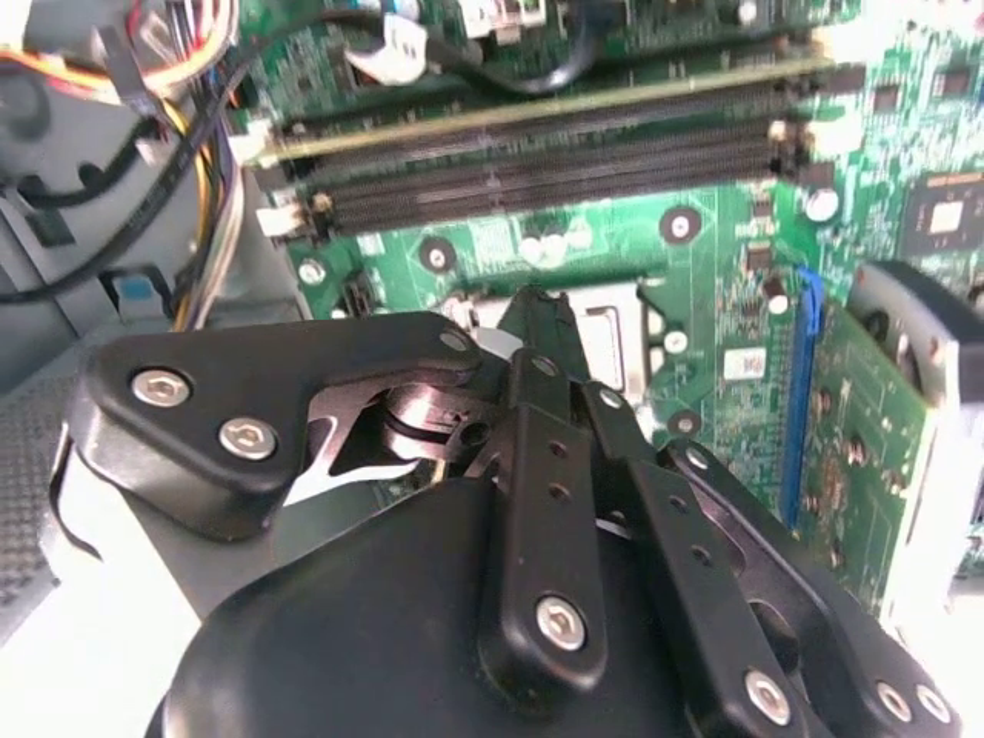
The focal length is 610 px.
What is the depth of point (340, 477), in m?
0.103
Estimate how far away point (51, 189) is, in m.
0.211
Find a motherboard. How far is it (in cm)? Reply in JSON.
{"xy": [749, 149], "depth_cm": 16.1}
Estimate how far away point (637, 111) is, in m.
0.160
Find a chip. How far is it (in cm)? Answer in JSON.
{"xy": [944, 206], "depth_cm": 16.7}
